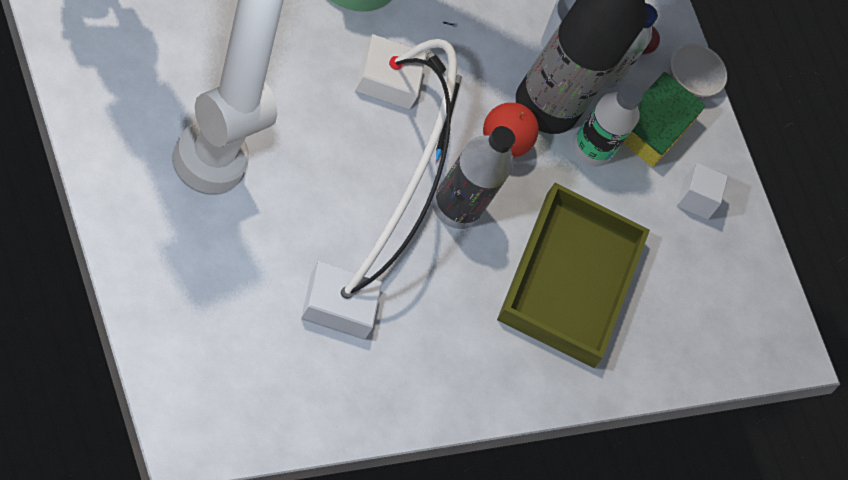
- what depth is the tray @ (x=574, y=275) at
A rough figure will do.
- Roughly 4.1m
- Judging from the image, how far is the bowl @ (x=698, y=69) from the spot at (x=368, y=318)? A rough figure will do.
- Roughly 0.7m
- Judging by depth only, is the sponge @ (x=662, y=118) nearer to the viewer than the spot at (x=778, y=412)?
- Yes
- Say whether the bottle @ (x=608, y=126) is located less than 5.7m from the camera that shot this.
- Yes
- How far is the bowl @ (x=698, y=69) from where the picture was taken? A rough figure will do.
- Roughly 4.3m
- What's the z-distance of the spot at (x=783, y=447) from the camera? A rough figure will do.
- Roughly 4.9m
- i need the depth for the spot at (x=336, y=315)
A rough figure will do.
- Roughly 3.9m
- Along the viewing direction, how far away is the spot at (x=212, y=264)? A rough figure will do.
- Roughly 3.9m
